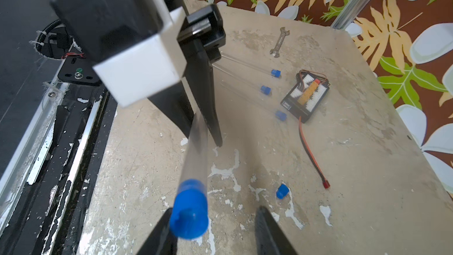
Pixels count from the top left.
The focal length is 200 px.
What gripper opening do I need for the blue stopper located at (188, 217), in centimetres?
1.5
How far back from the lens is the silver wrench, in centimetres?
54.9
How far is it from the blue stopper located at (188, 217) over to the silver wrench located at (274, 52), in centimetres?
53.3
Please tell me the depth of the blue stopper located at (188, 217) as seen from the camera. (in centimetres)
8.1
